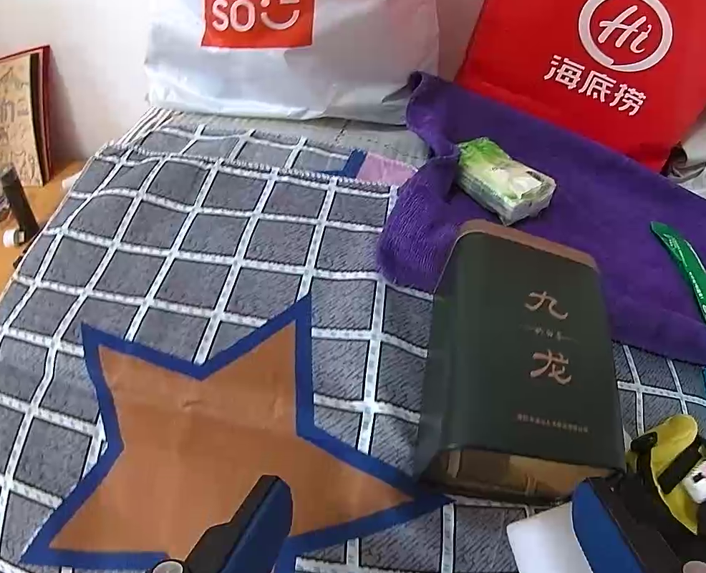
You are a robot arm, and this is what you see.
(1) I want to know how far the spot at pixel (684, 46) is from the camera.
A) 84 mm
B) 262 mm
C) 149 mm
D) 48 mm
Solution: B) 262 mm
(2) I want to know how far the spot at pixel (569, 451) is from the camera.
A) 137 mm
B) 74 mm
Solution: A) 137 mm
(3) I want to know how far the spot at pixel (394, 515) is from the camera.
A) 254 mm
B) 172 mm
C) 373 mm
Solution: B) 172 mm
(4) I want to know how far the spot at pixel (671, 218) is from the camera.
A) 83 mm
B) 358 mm
C) 40 mm
D) 172 mm
Solution: B) 358 mm
